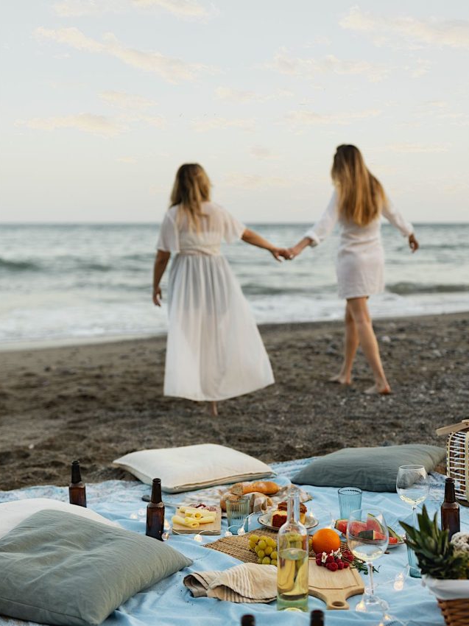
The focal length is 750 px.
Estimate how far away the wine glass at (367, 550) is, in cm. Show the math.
Edges: (367, 511), (367, 612)
Physical size ≈ 36.5 cm
Size in the image = 612 - 511 = 101 px
Distance from the camera = focal length · physical size / size in the image = 750 · 36.5 / 101 = 271.0 cm
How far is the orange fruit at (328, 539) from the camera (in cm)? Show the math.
Edges: (311, 541), (341, 541)
Physical size ≈ 12.6 cm
Size in the image = 341 - 311 = 30 px
Distance from the camera = focal length · physical size / size in the image = 750 · 12.6 / 30 = 315.0 cm
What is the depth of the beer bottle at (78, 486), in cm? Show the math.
Edges: (75, 460), (78, 506)
Physical size ≈ 24.0 cm
Size in the image = √((78 - 75)² + (506 - 460)²) = 46 px
Distance from the camera = focal length · physical size / size in the image = 750 · 24.0 / 46 = 391.3 cm
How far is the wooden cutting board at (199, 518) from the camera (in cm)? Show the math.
Edges: (171, 519), (221, 521)
Physical size ≈ 25.0 cm
Size in the image = √((221 - 171)² + (521 - 519)²) = 50 px
Distance from the camera = focal length · physical size / size in the image = 750 · 25.0 / 50 = 375.0 cm
